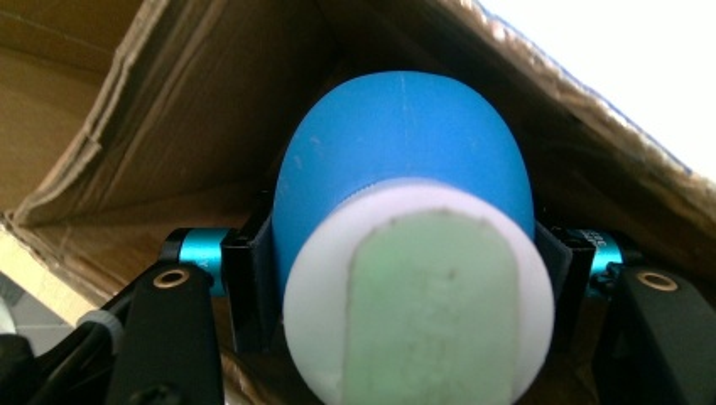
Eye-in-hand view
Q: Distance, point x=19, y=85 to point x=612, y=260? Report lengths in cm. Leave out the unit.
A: 20.0
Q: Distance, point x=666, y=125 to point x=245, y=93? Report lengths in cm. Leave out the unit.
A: 23.4
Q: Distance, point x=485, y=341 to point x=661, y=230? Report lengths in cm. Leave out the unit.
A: 5.0
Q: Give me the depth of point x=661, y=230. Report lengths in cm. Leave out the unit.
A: 7.8
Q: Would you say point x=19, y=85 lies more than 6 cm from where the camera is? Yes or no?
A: yes
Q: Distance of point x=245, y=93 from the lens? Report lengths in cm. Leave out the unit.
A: 13.8
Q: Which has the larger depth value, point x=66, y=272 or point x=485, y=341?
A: point x=66, y=272
